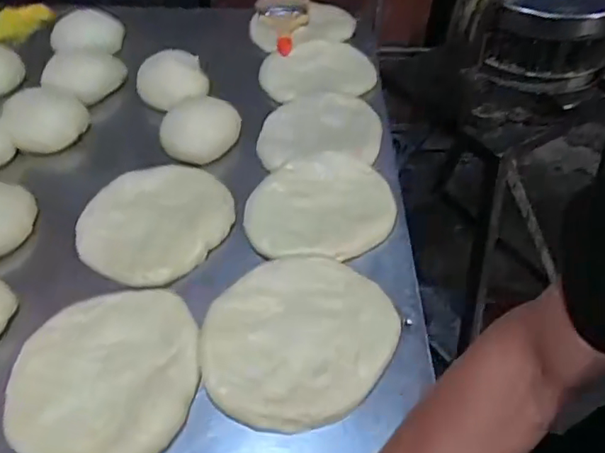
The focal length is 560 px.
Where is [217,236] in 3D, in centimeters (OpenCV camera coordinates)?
(-10.9, 1.2, 72.5)

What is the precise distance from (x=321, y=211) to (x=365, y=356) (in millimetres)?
218

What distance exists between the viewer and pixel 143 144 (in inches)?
39.41

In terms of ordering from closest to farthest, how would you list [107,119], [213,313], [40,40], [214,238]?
[213,313] → [214,238] → [107,119] → [40,40]

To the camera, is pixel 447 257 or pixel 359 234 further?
pixel 447 257

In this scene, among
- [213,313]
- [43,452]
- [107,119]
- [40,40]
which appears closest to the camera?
[43,452]

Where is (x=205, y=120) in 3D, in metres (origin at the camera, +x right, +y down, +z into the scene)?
(-0.150, -0.164, 0.862)

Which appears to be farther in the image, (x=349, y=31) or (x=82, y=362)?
(x=349, y=31)

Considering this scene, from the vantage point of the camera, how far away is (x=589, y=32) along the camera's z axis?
1.05 meters

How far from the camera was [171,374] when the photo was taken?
58.0 centimetres

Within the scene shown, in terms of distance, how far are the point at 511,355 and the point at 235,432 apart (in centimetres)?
29.2

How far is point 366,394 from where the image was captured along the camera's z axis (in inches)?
22.46

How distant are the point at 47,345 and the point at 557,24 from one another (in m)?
0.96

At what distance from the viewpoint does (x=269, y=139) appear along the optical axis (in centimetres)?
84.0

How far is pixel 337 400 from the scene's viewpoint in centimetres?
56.3

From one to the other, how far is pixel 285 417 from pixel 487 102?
800 mm

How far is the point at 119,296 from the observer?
632 mm

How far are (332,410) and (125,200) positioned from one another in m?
0.39

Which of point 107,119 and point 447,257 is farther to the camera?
point 447,257

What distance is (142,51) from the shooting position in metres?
1.06

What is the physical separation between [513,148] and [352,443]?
2.600 ft

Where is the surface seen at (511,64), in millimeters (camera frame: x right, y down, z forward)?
(407, -316, 1062)

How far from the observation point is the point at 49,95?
887 mm
